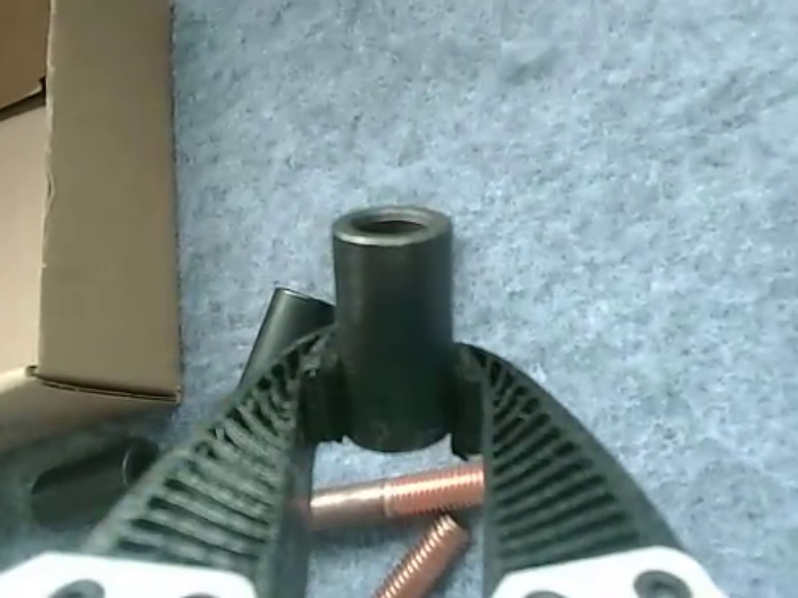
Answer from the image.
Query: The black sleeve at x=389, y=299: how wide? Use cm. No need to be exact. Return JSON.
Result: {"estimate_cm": 2}
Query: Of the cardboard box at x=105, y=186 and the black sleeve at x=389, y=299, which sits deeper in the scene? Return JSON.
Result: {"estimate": "cardboard box"}
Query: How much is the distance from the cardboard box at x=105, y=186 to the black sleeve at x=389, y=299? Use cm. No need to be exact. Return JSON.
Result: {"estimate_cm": 13}
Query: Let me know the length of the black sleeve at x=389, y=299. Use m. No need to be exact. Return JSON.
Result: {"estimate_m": 0.04}
